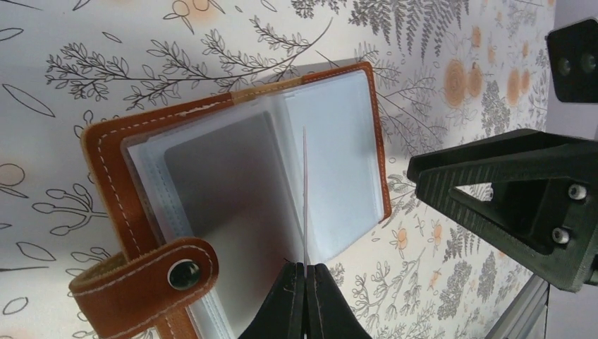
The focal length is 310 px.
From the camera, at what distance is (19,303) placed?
3.80 inches

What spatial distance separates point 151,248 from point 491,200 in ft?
0.59

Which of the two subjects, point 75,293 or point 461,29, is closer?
point 75,293

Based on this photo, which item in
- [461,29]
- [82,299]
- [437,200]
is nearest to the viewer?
[82,299]

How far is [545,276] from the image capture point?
0.14 metres

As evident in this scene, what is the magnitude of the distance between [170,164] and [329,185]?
89 mm

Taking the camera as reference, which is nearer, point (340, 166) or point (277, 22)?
point (277, 22)

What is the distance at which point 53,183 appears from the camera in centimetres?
9.9

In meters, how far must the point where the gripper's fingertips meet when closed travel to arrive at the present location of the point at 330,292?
0.03

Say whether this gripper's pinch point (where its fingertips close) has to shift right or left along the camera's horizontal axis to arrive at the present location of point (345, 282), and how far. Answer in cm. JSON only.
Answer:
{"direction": "right", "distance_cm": 2.7}

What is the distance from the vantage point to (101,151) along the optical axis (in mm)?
84

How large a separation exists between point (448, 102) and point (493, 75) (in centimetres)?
10.0

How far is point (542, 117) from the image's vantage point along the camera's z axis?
0.44m

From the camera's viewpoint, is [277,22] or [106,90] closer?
[106,90]

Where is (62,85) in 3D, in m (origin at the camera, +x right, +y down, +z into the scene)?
(-0.077, -0.027, 0.097)

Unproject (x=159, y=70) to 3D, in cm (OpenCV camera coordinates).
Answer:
(-5.3, -3.7, 11.5)

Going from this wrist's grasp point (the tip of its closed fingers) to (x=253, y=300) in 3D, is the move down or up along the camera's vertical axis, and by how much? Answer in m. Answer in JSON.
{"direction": "down", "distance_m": 0.022}

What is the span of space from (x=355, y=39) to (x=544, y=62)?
38.6 cm

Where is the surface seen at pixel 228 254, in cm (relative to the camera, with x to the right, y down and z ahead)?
(-2.8, 3.4, 12.0)

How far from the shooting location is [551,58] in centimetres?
17.1

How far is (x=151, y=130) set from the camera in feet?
0.31

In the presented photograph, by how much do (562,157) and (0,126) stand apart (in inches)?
8.16

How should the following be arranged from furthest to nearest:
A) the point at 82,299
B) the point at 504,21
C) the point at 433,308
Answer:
the point at 504,21 > the point at 433,308 > the point at 82,299

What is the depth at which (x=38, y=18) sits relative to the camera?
0.09m

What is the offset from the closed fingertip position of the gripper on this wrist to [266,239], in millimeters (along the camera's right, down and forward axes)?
(-17, -3, 39)

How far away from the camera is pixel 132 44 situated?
10.8 cm

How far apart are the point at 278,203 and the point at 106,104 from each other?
7.7 cm
